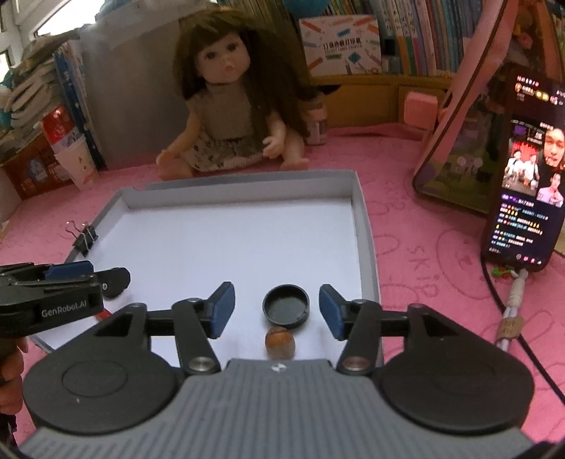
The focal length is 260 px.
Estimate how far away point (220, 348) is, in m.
0.175
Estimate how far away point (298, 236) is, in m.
0.244
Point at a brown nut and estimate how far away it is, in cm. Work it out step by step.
Position in the image: (279, 343)
Edge pixels: (264, 343), (295, 343)
Apparent size = 295 - 264 = 31 px
True size ~ 2.0 cm
Depth = focal length * true size / apparent size = 260 * 2.0 / 31 = 16.8 cm
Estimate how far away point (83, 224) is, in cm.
32.7
